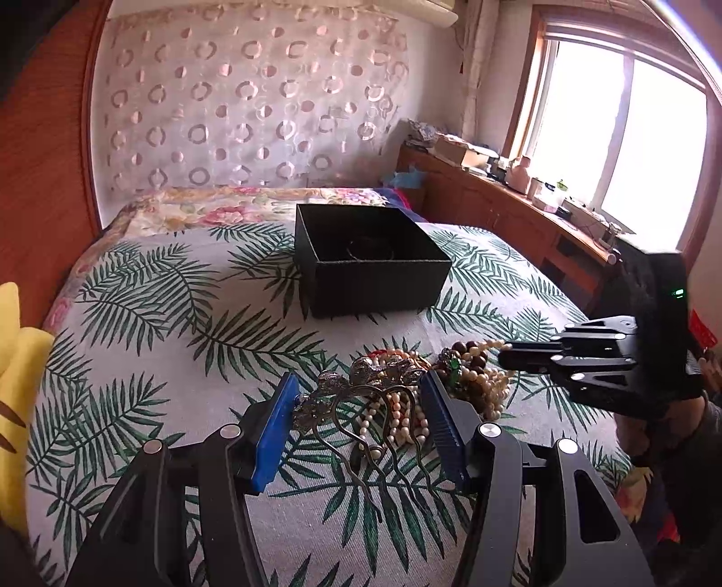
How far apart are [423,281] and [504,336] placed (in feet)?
0.363

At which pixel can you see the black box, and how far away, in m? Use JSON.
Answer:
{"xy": [368, 262], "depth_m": 0.212}

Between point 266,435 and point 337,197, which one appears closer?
point 266,435

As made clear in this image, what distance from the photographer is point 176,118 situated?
1219mm

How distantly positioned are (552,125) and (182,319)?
7.294ft

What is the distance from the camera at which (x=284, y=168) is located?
1822 mm

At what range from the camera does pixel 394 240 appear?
1.084 ft

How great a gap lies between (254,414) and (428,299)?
0.213m

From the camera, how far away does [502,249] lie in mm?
449

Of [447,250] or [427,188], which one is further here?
[427,188]

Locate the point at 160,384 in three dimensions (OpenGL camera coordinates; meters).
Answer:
(-0.143, -0.055, -0.156)

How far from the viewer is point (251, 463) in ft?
0.211

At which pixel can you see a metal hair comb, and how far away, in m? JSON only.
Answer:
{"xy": [364, 371], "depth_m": 0.116}

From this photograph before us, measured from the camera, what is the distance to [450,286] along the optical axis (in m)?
0.316

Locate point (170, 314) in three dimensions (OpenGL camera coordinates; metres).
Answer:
(-0.169, -0.007, -0.206)

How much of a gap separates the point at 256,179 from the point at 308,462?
207.3 cm

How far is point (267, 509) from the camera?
11.6 cm

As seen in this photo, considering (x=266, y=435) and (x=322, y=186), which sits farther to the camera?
(x=322, y=186)

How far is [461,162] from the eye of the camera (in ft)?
5.030
